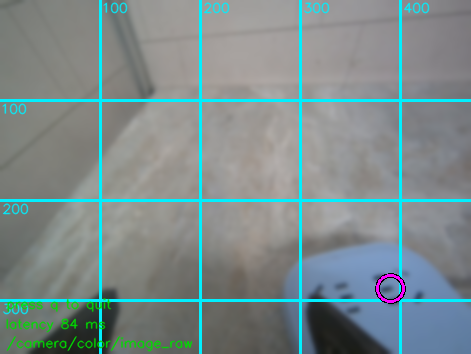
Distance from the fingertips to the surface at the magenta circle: 116 mm.
